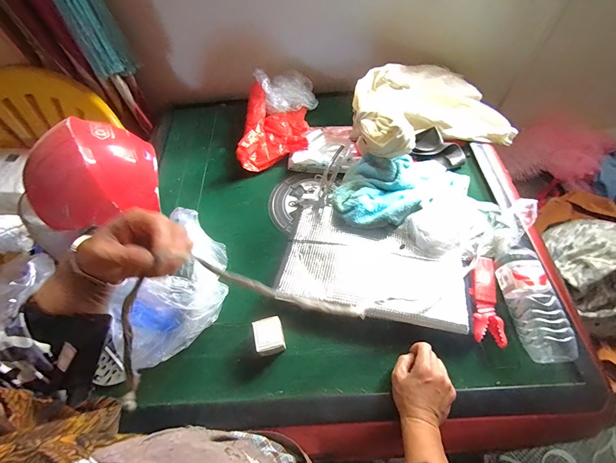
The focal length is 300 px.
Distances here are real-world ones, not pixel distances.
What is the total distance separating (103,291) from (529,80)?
1.221 metres

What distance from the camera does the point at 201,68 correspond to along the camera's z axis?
0.886 metres

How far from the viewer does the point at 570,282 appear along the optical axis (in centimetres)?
74.3

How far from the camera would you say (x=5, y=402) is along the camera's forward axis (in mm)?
266

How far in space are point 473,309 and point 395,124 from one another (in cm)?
35.7

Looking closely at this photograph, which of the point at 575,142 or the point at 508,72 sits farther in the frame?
the point at 575,142

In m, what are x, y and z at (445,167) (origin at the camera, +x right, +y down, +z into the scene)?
(0.312, -0.145, 0.682)

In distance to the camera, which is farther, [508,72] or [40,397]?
[508,72]

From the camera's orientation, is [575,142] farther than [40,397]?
Yes

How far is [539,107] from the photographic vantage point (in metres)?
0.969

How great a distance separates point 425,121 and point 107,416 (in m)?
0.769

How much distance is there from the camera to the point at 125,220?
282mm

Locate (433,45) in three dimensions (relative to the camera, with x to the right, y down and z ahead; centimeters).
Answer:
(37.5, -55.3, 89.8)

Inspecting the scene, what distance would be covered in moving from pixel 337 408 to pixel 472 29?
3.335ft

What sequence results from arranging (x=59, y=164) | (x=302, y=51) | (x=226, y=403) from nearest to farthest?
(x=226, y=403)
(x=59, y=164)
(x=302, y=51)

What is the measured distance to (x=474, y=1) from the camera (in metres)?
0.806

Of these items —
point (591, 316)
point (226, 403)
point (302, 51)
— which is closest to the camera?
point (226, 403)

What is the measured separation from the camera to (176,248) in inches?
10.63

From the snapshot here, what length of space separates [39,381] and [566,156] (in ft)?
4.513

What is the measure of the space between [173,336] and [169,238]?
10.07 inches

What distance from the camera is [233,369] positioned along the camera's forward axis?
501mm

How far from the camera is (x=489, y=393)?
449 mm

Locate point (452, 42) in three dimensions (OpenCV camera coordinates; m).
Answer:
(0.426, -0.554, 0.885)
